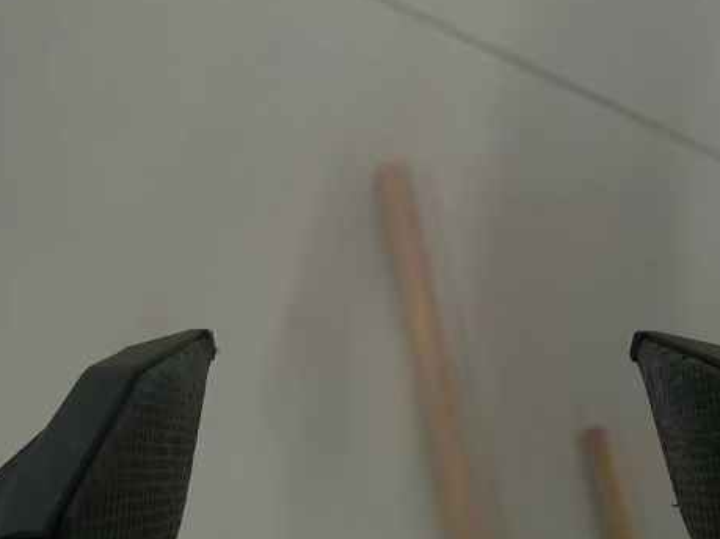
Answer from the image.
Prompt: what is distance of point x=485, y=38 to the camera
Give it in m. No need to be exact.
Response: 0.20 m

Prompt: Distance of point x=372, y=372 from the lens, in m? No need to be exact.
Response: 0.17 m

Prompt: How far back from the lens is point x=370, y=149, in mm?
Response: 186 mm

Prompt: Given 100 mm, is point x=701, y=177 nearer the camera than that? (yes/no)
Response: no

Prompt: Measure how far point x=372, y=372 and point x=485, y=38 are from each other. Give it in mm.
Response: 115 mm

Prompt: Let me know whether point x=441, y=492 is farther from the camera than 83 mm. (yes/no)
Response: yes

